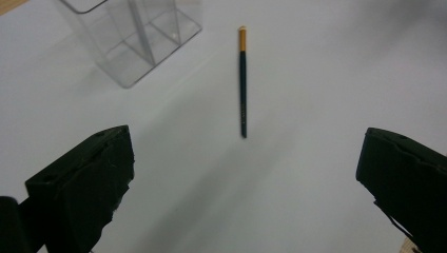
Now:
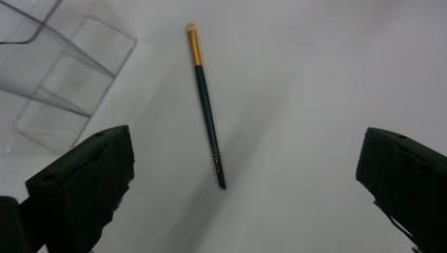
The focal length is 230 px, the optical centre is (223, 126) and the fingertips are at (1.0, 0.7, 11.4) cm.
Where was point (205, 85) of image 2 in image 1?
[244, 65]
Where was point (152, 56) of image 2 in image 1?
[210, 40]
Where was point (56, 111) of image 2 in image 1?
[134, 55]
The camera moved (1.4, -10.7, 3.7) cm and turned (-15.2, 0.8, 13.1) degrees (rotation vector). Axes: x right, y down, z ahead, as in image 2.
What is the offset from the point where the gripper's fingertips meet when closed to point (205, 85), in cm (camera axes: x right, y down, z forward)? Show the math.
In image 1: (244, 65)
Lens distortion: small
Without the rotation = (244, 65) rotated by (15.2, -0.8, -13.1) degrees = (219, -10)
Parallax in y = -10 - 85 = -95 px
Pixels from centre = -10 - 126 = -136 px
Depth = (focal length · move down - pixels from centre · move ahead) / parallax = (230 · (-10.7) - (-136) · 3.7) / (-95) = (-2461 - (-503.2)) / (-95) = -1957.8 / (-95) = 20.6 cm
Right of the camera = (x - centre x) · depth / focal length = (205 - 223) · 20.6 / 230 = -1.6 cm
Down from the camera = (y - centre y) · depth / focal length = (85 - 126) · 20.6 / 230 = -3.7 cm
From the fingertips = (right, down, depth) - fingertips = (-1.6, -3.7, 20.6) - (1.0, 0.7, 11.4) = (-2.6, -4.4, 9.2) cm
If I closed now, would that point be between the fingertips? no
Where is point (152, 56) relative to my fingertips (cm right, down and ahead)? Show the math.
In image 1: (210, 40)
Lens distortion: small
Without the rotation = (210, 40) rotated by (15.2, -0.8, -13.1) degrees = (175, -32)
Parallax in y = -32 - 56 = -88 px
Pixels from centre = -32 - 126 = -158 px
Depth = (focal length · move down - pixels from centre · move ahead) / parallax = (230 · (-10.7) - (-158) · 3.7) / (-88) = (-2461 - (-584.6)) / (-88) = -1876.4 / (-88) = 21.3 cm
Right of the camera = (x - centre x) · depth / focal length = (152 - 223) · 21.3 / 230 = -6.6 cm
Down from the camera = (y - centre y) · depth / focal length = (56 - 126) · 21.3 / 230 = -6.5 cm
From the fingertips = (right, down, depth) - fingertips = (-6.6, -6.5, 21.3) - (1.0, 0.7, 11.4) = (-7.6, -7.2, 9.9) cm
If I closed now, would that point be between the fingertips? no
